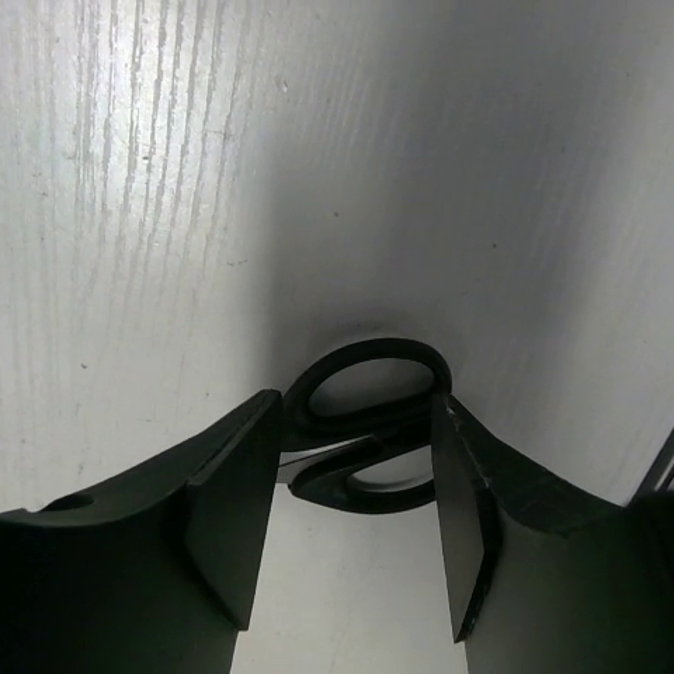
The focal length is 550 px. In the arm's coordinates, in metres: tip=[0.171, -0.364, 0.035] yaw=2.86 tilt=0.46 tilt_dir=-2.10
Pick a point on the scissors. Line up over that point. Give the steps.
Scissors: at (371, 435)
Going straight down, the gripper lands at: (349, 374)
Offset right in the image: about 0.006 m
Offset up in the image: about -0.022 m
Image right, in the arm's axes = (cos(yaw), sin(yaw)) = (cos(2.86), sin(2.86)) = (-0.961, 0.278)
Image up, in the arm's axes = (-sin(yaw), cos(yaw)) = (-0.278, -0.961)
Move = offset right * image right + offset up * image up = 0.006 * (-0.961, 0.278) + (-0.022) * (-0.278, -0.961) = (0.000, 0.023) m
Target = tip + move = (0.171, -0.364) + (0.000, 0.023) = (0.171, -0.341) m
Distance to move = sqrt(0.000^2 + 0.023^2) = 0.023 m
Lined up to begin with (within 0.02 m)? 0.023 >= 0.02, so no
